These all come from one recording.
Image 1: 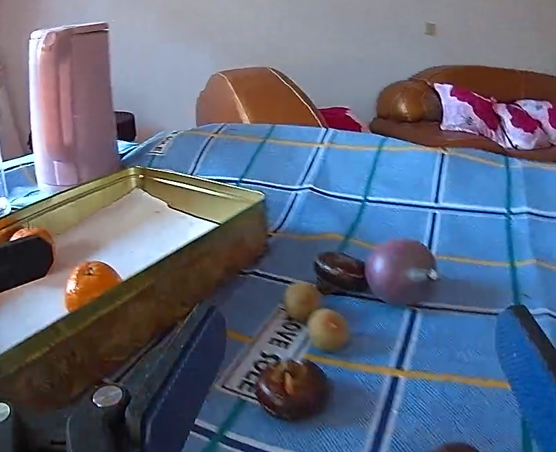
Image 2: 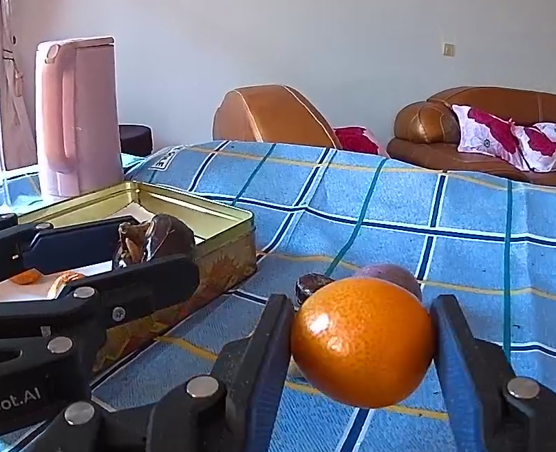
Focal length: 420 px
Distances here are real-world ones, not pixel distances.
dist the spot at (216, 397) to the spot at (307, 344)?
0.03 m.
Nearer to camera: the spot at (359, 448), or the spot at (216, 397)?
The spot at (216, 397).
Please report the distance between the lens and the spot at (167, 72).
2.41 m.
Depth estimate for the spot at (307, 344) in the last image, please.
0.10 m.
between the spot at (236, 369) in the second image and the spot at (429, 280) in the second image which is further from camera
The spot at (429, 280) in the second image.
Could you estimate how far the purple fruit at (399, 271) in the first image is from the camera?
0.28 m.
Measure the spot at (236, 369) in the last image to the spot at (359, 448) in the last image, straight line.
0.14 m.
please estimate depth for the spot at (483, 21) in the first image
2.67 m.
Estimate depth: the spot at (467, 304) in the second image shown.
0.31 m.
